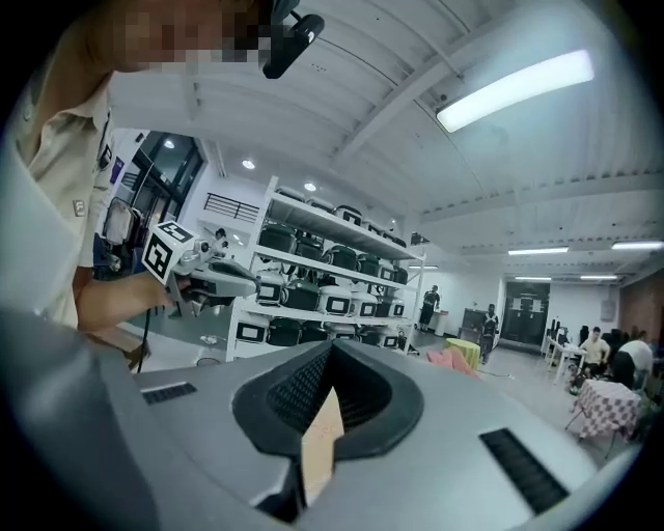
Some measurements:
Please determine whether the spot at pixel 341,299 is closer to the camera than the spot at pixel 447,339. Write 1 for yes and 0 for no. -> 1
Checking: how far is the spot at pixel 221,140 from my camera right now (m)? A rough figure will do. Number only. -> 1.6
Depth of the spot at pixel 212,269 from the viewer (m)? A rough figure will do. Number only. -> 0.2
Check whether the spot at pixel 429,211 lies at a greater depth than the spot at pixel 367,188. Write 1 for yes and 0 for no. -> 1
